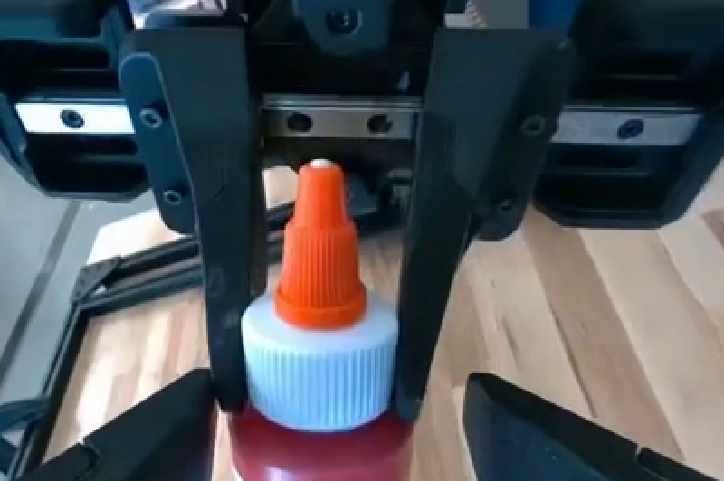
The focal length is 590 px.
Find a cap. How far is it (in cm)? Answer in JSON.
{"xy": [321, 330], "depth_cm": 8.8}
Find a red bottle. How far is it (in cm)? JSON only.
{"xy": [321, 442], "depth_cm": 8.9}
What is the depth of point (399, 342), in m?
0.095
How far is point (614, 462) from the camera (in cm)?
7.1
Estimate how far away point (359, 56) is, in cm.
13.3
